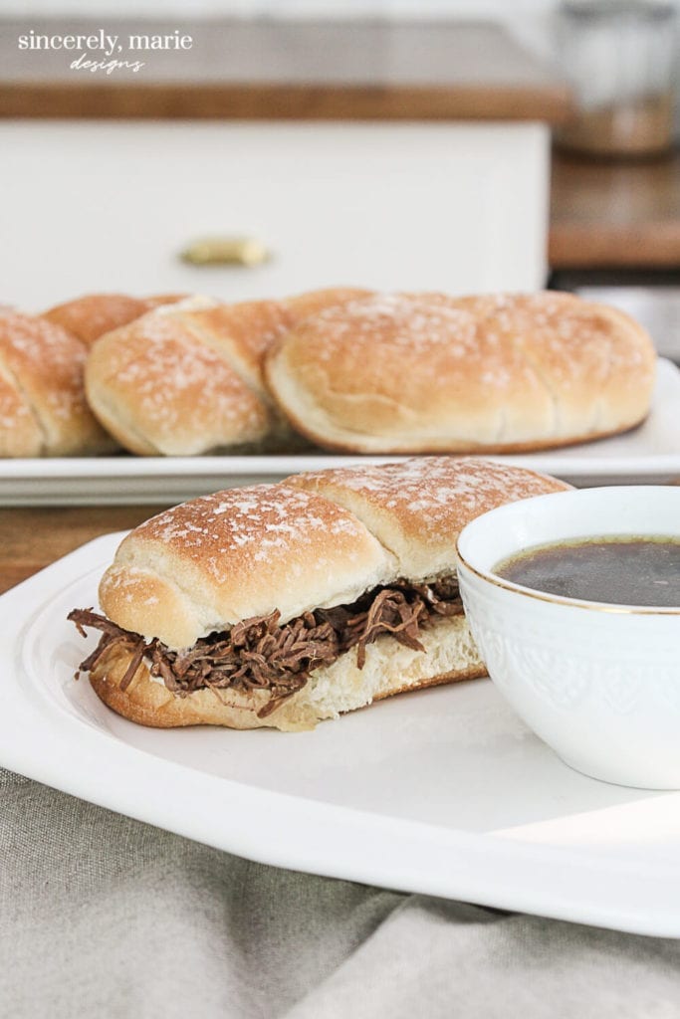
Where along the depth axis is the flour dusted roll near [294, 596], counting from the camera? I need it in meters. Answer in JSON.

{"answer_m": 0.593}

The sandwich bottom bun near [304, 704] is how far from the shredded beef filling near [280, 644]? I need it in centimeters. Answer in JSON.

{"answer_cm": 1.9}

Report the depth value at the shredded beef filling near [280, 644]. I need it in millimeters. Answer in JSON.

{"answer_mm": 595}

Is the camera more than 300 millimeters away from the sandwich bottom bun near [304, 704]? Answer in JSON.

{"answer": true}

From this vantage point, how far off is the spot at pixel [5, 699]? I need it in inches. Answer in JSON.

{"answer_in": 22.3}

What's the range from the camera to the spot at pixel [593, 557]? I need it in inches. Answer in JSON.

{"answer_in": 22.4}

